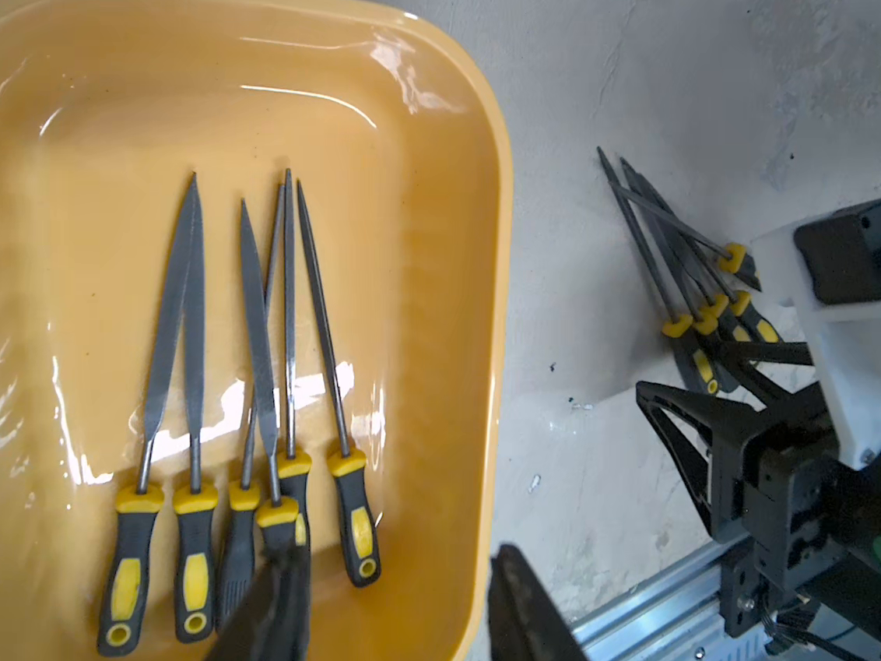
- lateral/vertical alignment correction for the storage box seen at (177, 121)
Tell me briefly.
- Approximately 82 mm to the left and 49 mm up.
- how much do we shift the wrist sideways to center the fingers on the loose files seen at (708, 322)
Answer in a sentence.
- It's 187 mm to the right.
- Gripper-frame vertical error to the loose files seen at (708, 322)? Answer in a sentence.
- The TCP, moving up or down in the gripper frame to center on the loose files seen at (708, 322), needs to go 79 mm down.
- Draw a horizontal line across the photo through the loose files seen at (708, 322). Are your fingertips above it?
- No.
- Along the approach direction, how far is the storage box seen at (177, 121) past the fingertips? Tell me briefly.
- 132 mm in the pointing direction.
